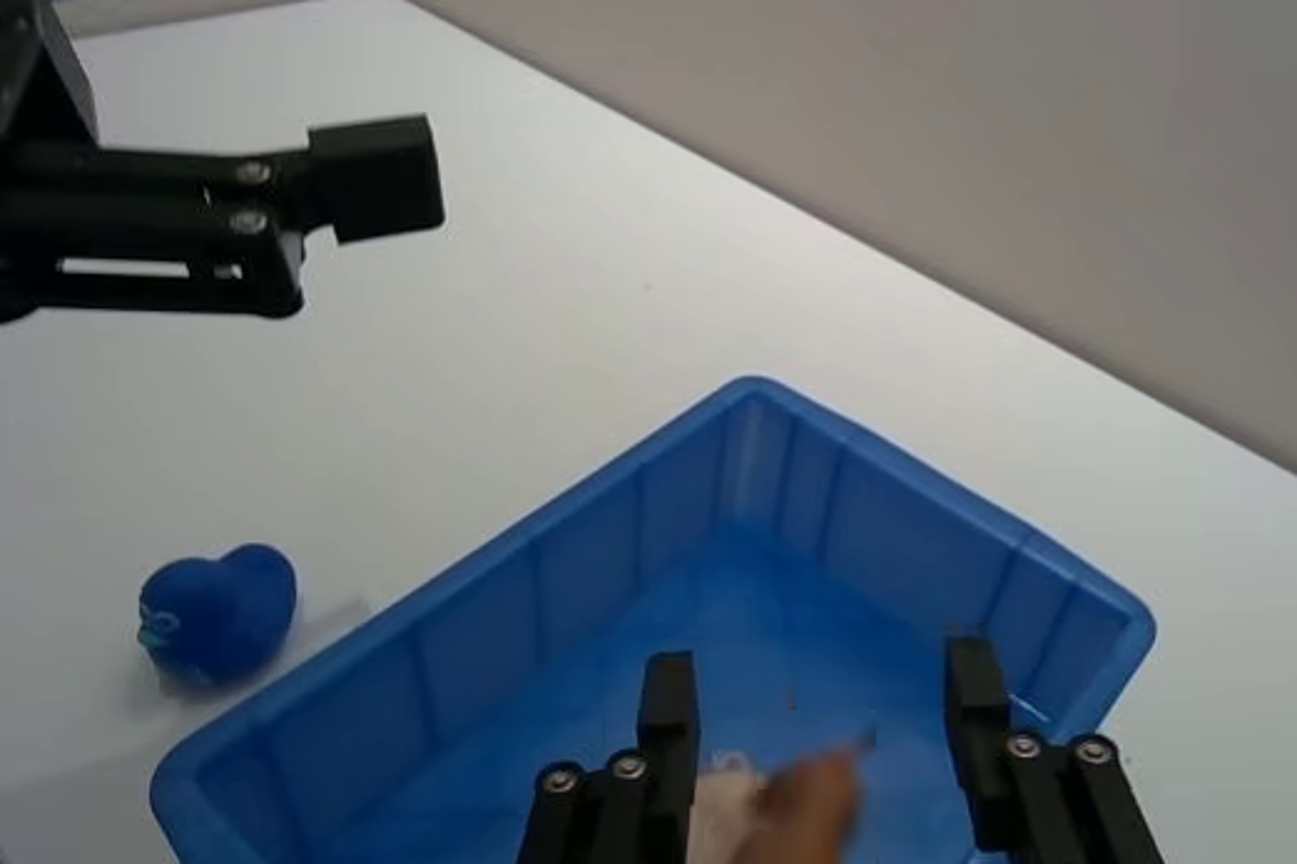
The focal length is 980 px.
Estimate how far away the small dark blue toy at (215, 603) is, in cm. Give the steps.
Physical span ≈ 4.2 cm
Endpoints: (206, 562), (232, 678)
Span in the image = √((232 - 206)² + (678 - 562)²) = 119 px
Depth = focal length × physical span / span in the image = 980 × 4.2 / 119 = 34.6 cm
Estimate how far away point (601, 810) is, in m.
0.14
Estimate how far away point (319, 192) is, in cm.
15.3
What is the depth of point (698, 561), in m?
0.40
